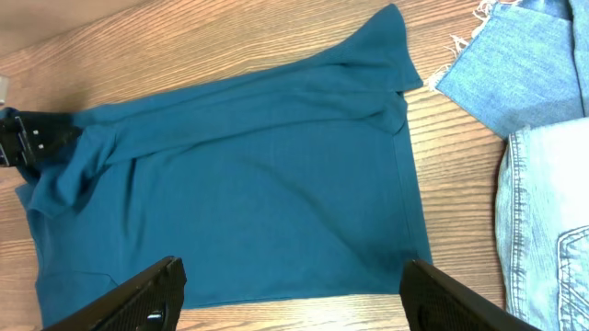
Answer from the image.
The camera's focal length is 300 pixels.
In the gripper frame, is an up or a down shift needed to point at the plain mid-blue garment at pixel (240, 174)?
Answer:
Down
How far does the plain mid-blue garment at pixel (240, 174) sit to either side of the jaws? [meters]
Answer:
Left 0.079 m
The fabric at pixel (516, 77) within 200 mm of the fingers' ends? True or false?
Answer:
False
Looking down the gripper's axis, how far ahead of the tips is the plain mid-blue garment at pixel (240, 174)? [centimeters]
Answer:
32.8 cm
